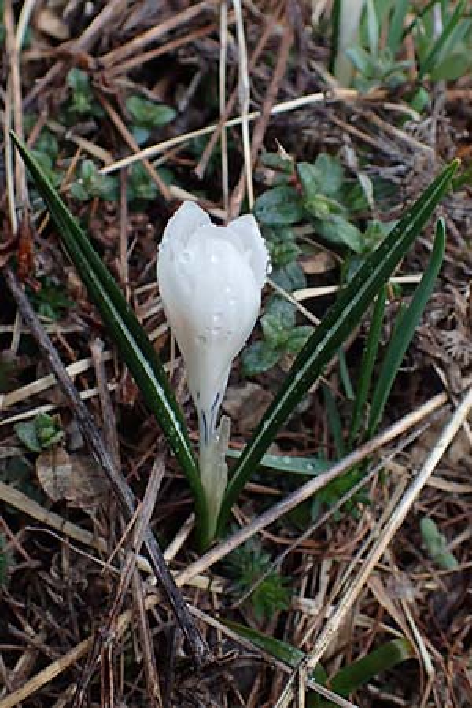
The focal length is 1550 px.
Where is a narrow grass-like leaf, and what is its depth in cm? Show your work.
Pixel: (120, 323)
Endpoints: (13, 134), (202, 512)
Size in pixels = √((202 - 13)² + (512 - 134)²) = 423 px
Real size ≈ 9.5 cm
Distance from the camera = focal length × real size / size in pixels = 1550 × 9.5 / 423 = 34.8 cm
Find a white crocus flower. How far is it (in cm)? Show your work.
Pixel: (211, 315)
Endpoints: (192, 202), (214, 513)
Size in pixels = √((214 - 192)² + (513 - 202)²) = 312 px
Real size ≈ 6.8 cm
Distance from the camera = focal length × real size / size in pixels = 1550 × 6.8 / 312 = 33.8 cm
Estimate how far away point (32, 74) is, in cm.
46.2
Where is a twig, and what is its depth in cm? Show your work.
Pixel: (232, 123)
Endpoints: (99, 170), (357, 92)
Size in pixels = √((357 - 99)² + (170 - 92)²) = 270 px
Real size ≈ 8.1 cm
Distance from the camera = focal length × real size / size in pixels = 1550 × 8.1 / 270 = 46.5 cm
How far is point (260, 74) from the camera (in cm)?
46.8
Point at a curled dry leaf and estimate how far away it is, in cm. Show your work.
Pixel: (71, 479)
Endpoints: (36, 460), (106, 497)
Size in pixels = √((106 - 36)² + (497 - 460)²) = 79 px
Real size ≈ 2.0 cm
Distance from the camera = focal length × real size / size in pixels = 1550 × 2.0 / 79 = 39.2 cm
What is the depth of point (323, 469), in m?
0.392
